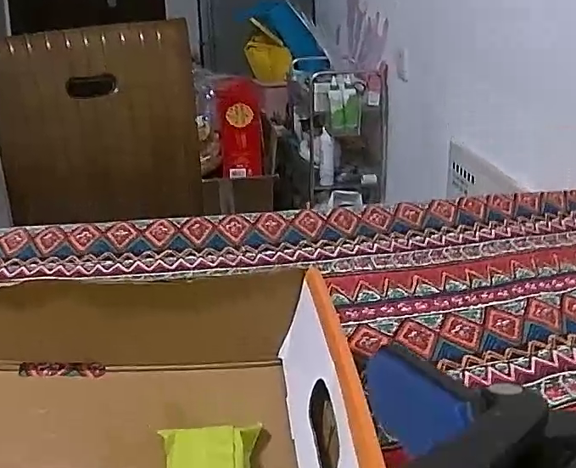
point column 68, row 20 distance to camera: 4335 millimeters
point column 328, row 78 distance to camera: 1941 millimeters
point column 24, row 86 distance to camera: 1020 millimeters
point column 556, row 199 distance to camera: 667 millimeters
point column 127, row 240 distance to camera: 576 millimeters
